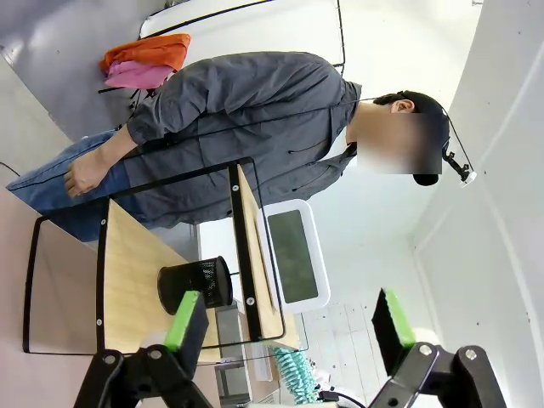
Could you check if the surface at (72, 110) is closer to the camera than 1 m? Answer: No
Please report the distance between the lens and the surface at (377, 21). Give it in m. Roughly is fine. Answer: About 1.5 m
In terms of depth, which comes first from the camera: the surface at (500, 356) or the surface at (116, 340)? Answer: The surface at (116, 340)
So how far away from us is the surface at (53, 47) in this picture (m)? Roughly is fine. Answer: About 1.4 m
Tell me whether the surface at (280, 36) is closer to the camera than the surface at (208, 270). Answer: No
What's the distance between the surface at (500, 356) and the surface at (377, 21) (m)? Roughly is fine. Answer: About 2.7 m
What's the as-the-crow-flies distance from the surface at (116, 340) to the surface at (208, 270) (m)? Roughly is fine. Answer: About 0.2 m
